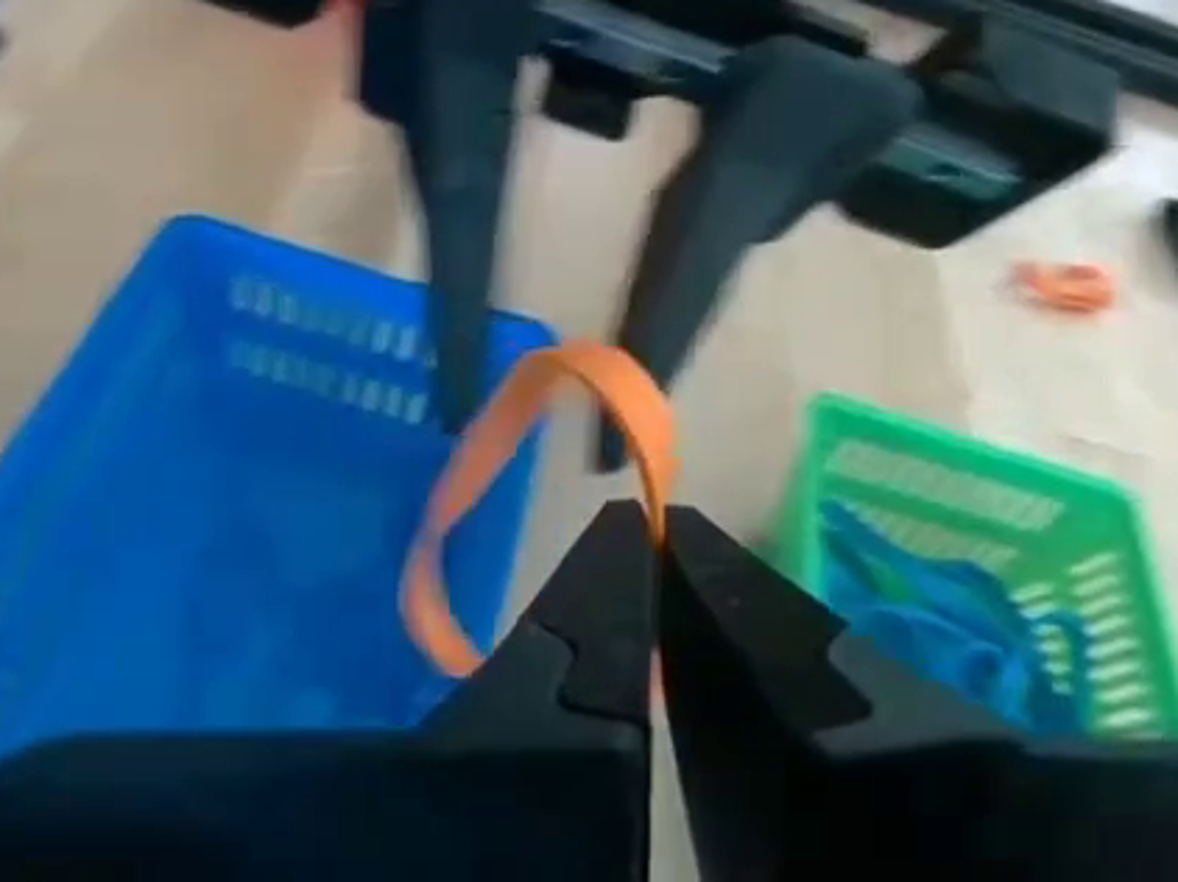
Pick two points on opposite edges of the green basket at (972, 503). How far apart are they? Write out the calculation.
True span ≈ 11.6 cm
Opposite edges: (799, 462), (1171, 641)
Span in pixels = √((1171 - 799)² + (641 - 462)²) = 413 px
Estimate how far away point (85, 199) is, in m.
0.310
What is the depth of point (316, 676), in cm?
23.9
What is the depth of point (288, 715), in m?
0.231
